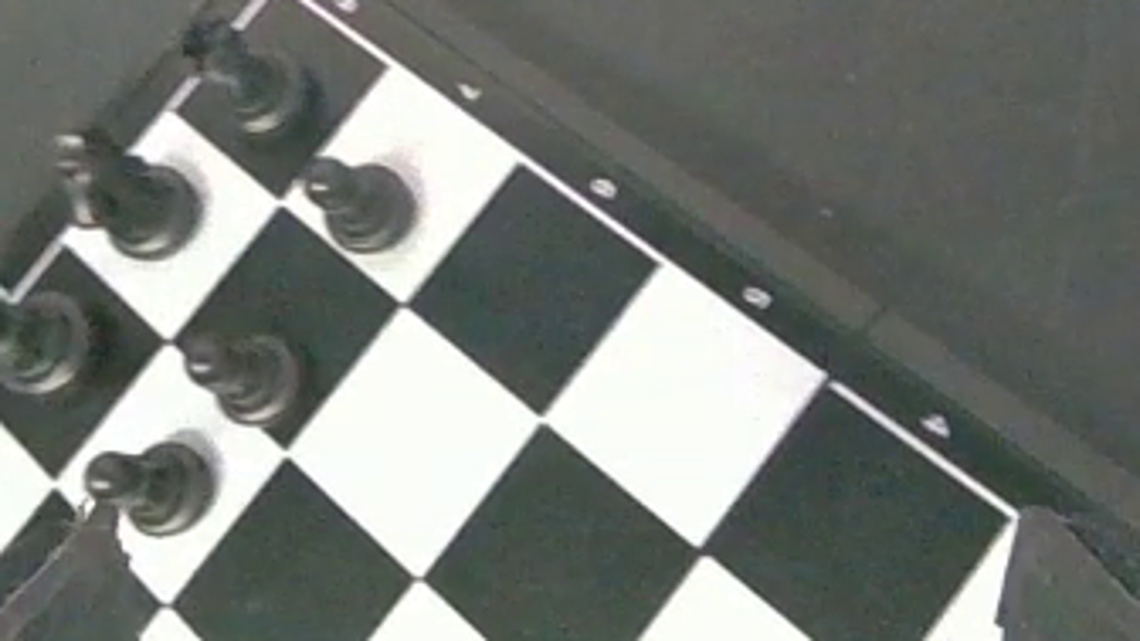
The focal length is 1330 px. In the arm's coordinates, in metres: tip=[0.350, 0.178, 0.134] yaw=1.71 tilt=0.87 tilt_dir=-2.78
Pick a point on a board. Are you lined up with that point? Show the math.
Board: at (578, 625)
Going straight down, the gripper lands at: (752, 629)
Error right in the image ≈ -0.026 m
Error up in the image ≈ 0.002 m
Image right, in the arm's axes = (cos(yaw), sin(yaw)) = (cos(1.71), sin(1.71)) = (-0.139, 0.990)
Image up, in the arm's axes = (-sin(yaw), cos(yaw)) = (-0.990, -0.139)
Move = error right * image right + error up * image up = -0.026 * (-0.139, 0.990) + 0.002 * (-0.990, -0.139) = (0.002, -0.026) m
Goal = tip + move = (0.350, 0.178) + (0.002, -0.026) = (0.352, 0.152) m
Length of the move = sqrt(0.002^2 + (-0.026)^2) = 0.026 m
Lined up (within 0.02 m)? 0.026 >= 0.02, so no
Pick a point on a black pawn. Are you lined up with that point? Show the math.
Black pawn: at (364, 201)
Going straight down, the gripper lands at: (752, 629)
Error right in the image ≈ -0.060 m
Error up in the image ≈ 0.068 m
Image right, in the arm's axes = (cos(yaw), sin(yaw)) = (cos(1.71), sin(1.71)) = (-0.139, 0.990)
Image up, in the arm's axes = (-sin(yaw), cos(yaw)) = (-0.990, -0.139)
Move = error right * image right + error up * image up = -0.060 * (-0.139, 0.990) + 0.068 * (-0.990, -0.139) = (-0.059, -0.069) m
Goal = tip + move = (0.350, 0.178) + (-0.059, -0.069) = (0.291, 0.109) m
Length of the move = sqrt((-0.059)^2 + (-0.069)^2) = 0.091 m
Lined up (within 0.02 m)? 0.091 >= 0.02, so no
